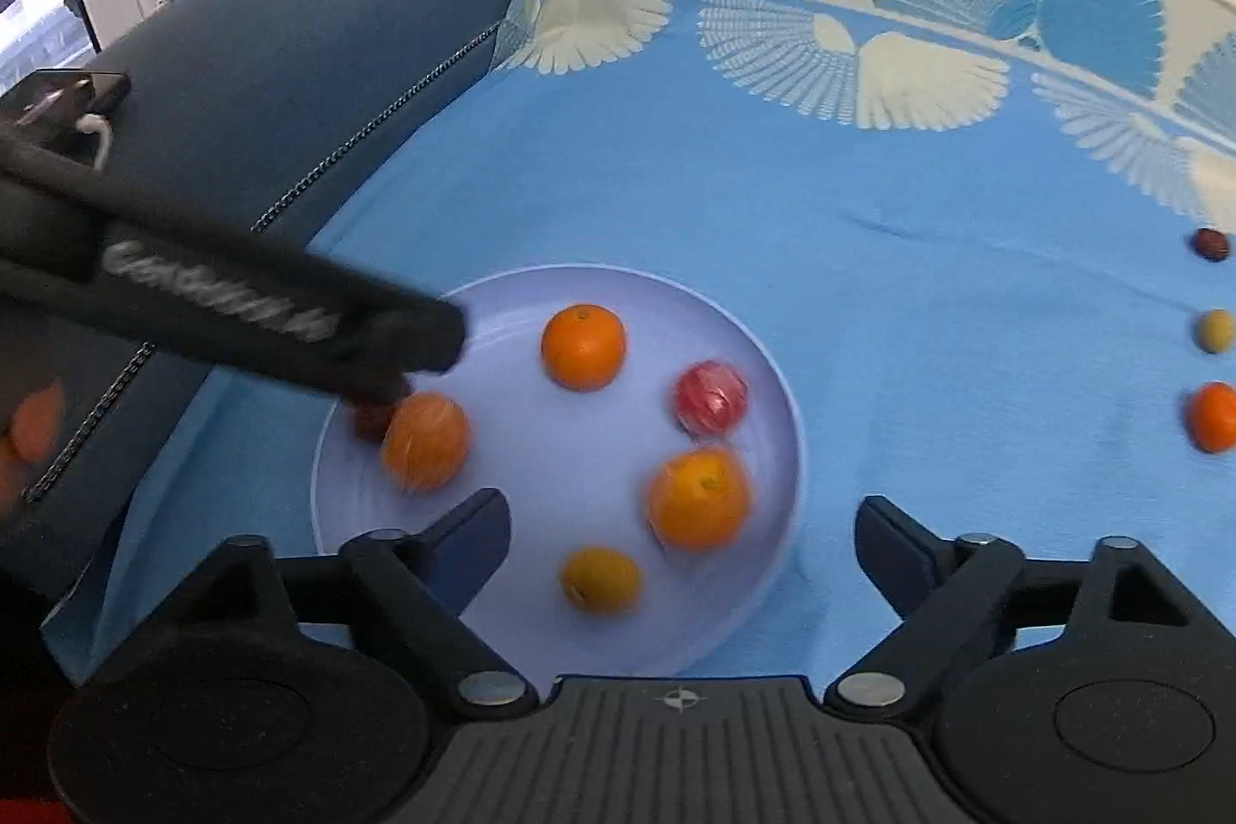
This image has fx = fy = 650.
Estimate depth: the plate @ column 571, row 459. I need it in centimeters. 26.2 cm.
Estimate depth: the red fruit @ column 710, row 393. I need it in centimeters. 26.0 cm.
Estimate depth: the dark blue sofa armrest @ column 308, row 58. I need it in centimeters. 31.6 cm.
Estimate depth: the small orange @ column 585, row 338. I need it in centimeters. 27.4 cm.
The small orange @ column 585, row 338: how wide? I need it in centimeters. 3.8 cm.
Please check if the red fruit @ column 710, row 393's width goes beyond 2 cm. Yes.
